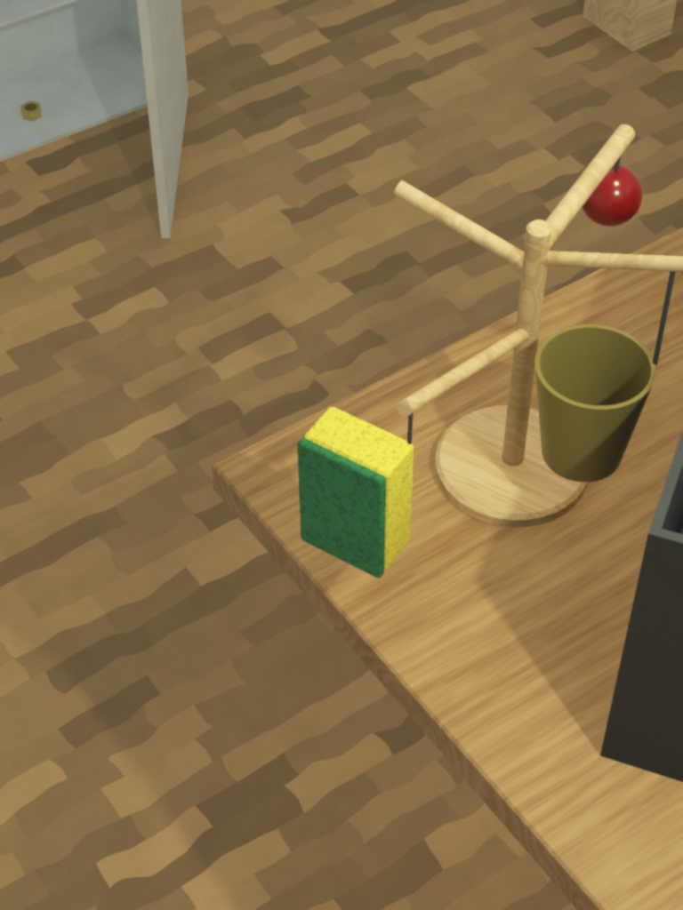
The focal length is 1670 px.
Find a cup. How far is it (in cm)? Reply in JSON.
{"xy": [590, 379], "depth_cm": 110.7}
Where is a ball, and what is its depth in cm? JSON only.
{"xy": [614, 198], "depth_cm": 112.9}
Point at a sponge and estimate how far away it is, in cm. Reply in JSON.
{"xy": [355, 490], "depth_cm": 98.7}
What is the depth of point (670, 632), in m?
0.935
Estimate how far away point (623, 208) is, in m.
1.133
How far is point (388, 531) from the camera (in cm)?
101.0
